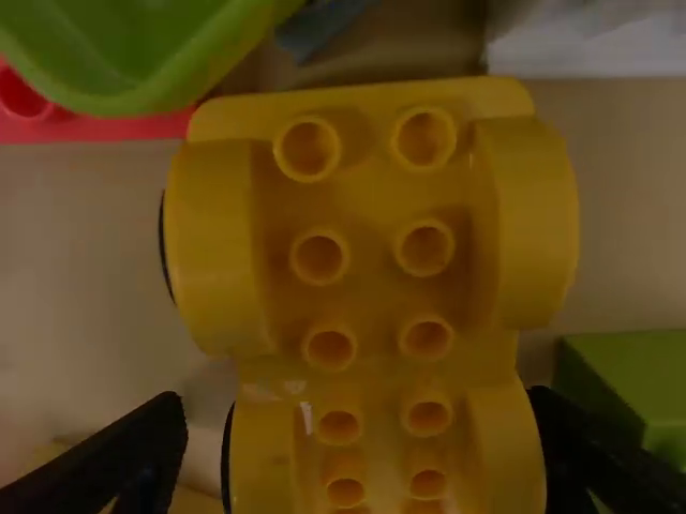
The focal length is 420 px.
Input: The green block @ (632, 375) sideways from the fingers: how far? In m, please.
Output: right: 0.054
